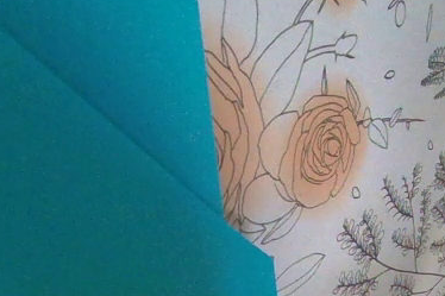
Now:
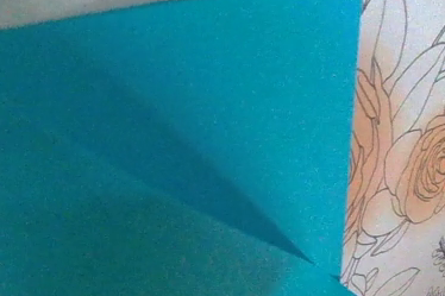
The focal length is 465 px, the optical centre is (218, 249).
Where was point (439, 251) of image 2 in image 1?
[345, 234]
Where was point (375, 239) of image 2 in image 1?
[263, 226]
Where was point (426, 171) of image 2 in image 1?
[312, 154]
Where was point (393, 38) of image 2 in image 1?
[243, 17]
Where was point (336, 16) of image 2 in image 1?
out of view
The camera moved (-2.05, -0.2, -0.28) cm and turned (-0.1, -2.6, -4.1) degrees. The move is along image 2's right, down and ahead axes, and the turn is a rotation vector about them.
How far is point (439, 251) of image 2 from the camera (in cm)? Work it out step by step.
Match in image 1: (345, 234)
Lens distortion: small
With the camera's turn undone = (345, 234) rotated by (0.1, 2.6, 4.1) degrees = (369, 243)
Disparity in x = 369 − 439 = -70 px
Pixels from centre = 369 − 218 = 151 px
Depth = (focal length × move right − pixels from centre × move ahead) ÷ disparity = (465 × (-2.05) − 151 × (-0.28)) ÷ (-70) = (-953.25 − (-42.28)) ÷ (-70) = -910.97 ÷ (-70) = 13.0 cm
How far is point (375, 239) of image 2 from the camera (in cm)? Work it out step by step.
Match in image 1: (263, 226)
Lens distortion: small
With the camera's turn undone = (263, 226) rotated by (0.1, 2.6, 4.1) degrees = (286, 229)
Disparity in x = 286 − 375 = -89 px
Pixels from centre = 286 − 218 = 68 px
Depth = (focal length × move right − pixels from centre × move ahead) ÷ disparity = (465 × (-2.05) − 68 × (-0.28)) ÷ (-89) = (-953.25 − (-19.04)) ÷ (-89) = -934.21 ÷ (-89) = 10.5 cm
